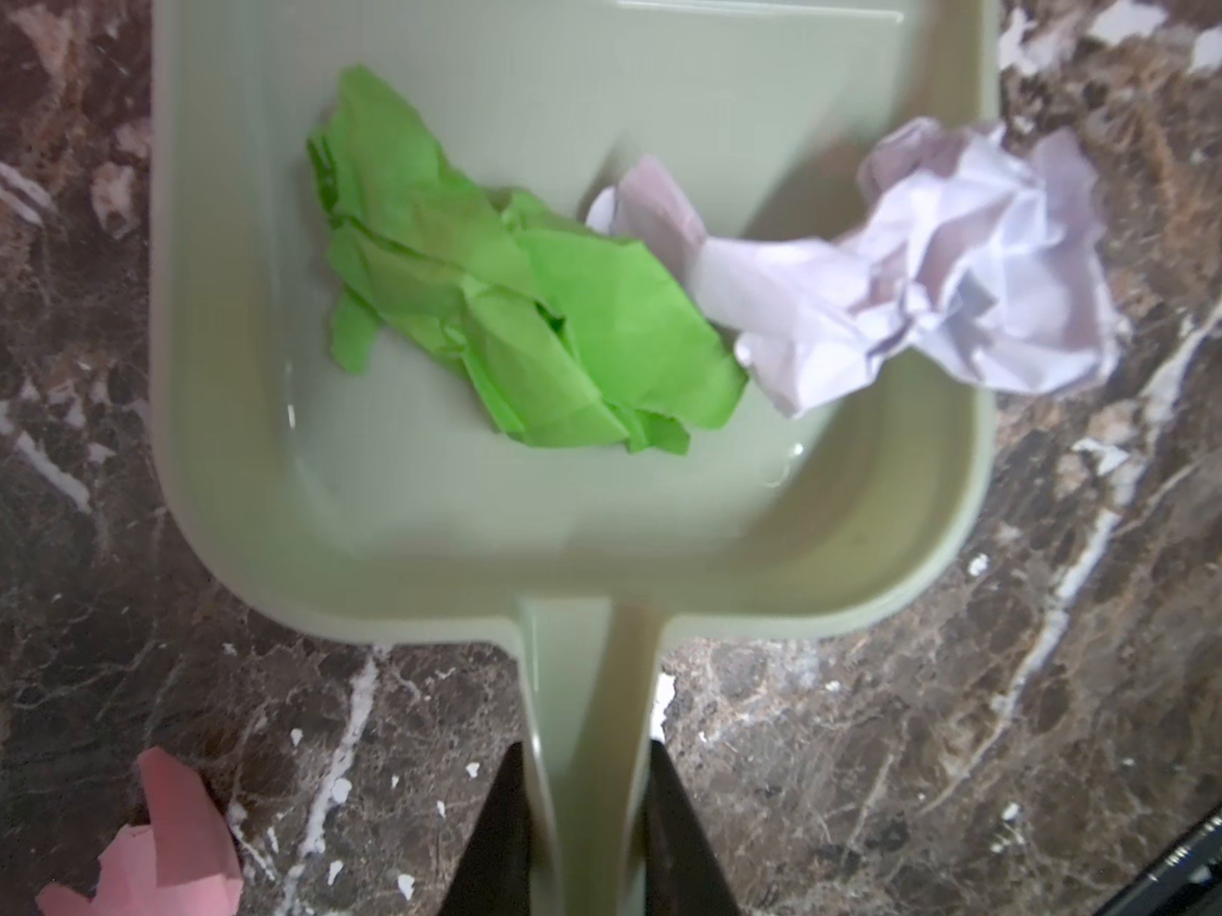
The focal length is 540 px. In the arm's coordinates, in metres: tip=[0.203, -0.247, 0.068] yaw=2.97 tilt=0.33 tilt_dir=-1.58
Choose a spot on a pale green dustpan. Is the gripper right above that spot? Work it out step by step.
Pale green dustpan: at (678, 77)
Spot straight below the gripper: (581, 774)
Gap right in the image ≈ 0.017 m
Gap up in the image ≈ 0.113 m
Image right, in the arm's axes = (cos(yaw), sin(yaw)) = (cos(2.97), sin(2.97)) = (-0.985, 0.171)
Image up, in the arm's axes = (-sin(yaw), cos(yaw)) = (-0.171, -0.985)
Move = gap right · image right + gap up · image up = 0.017 · (-0.985, 0.171) + 0.113 · (-0.171, -0.985) = (-0.036, -0.108) m
Goal = tip + move = (0.203, -0.247) + (-0.036, -0.108) = (0.167, -0.355) m
Length of the move = √((-0.036)² + (-0.108)²) = 0.114 m
Lined up (within 0.02 m)? 0.114 ≥ 0.02, so no
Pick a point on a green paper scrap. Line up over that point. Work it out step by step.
Green paper scrap: at (551, 310)
Spot straight below the gripper: (581, 774)
Gap right in the image ≈ -0.003 m
Gap up in the image ≈ 0.072 m
Image right, in the arm's axes = (cos(yaw), sin(yaw)) = (cos(2.97), sin(2.97)) = (-0.985, 0.171)
Image up, in the arm's axes = (-sin(yaw), cos(yaw)) = (-0.171, -0.985)
Move = gap right · image right + gap up · image up = -0.003 · (-0.985, 0.171) + 0.072 · (-0.171, -0.985) = (-0.009, -0.071) m
Goal = tip + move = (0.203, -0.247) + (-0.009, -0.071) = (0.194, -0.318) m
Length of the move = √((-0.009)² + (-0.071)²) = 0.072 m
Lined up to begin with (within 0.02 m)? 0.072 ≥ 0.02, so no
